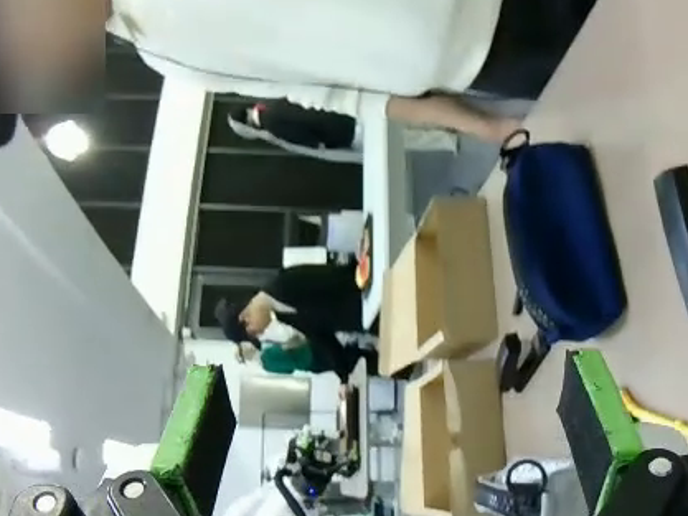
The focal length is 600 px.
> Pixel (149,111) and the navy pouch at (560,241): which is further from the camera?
pixel (149,111)
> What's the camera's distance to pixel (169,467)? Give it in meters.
0.106 meters
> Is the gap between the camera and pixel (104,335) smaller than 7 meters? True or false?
true
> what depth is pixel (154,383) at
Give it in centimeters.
547.9 centimeters
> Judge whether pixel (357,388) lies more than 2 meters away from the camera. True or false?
true
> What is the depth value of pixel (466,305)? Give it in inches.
35.5 inches
